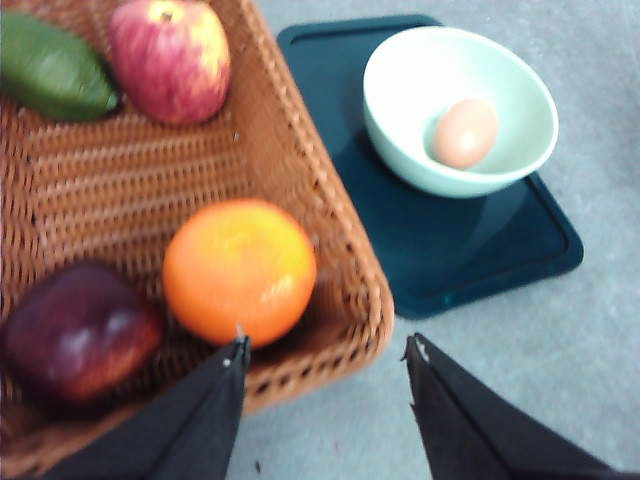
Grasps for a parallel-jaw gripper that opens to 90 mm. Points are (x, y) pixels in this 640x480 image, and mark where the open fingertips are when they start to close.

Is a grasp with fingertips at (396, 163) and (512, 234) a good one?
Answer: No

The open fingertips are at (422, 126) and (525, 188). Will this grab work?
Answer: Yes

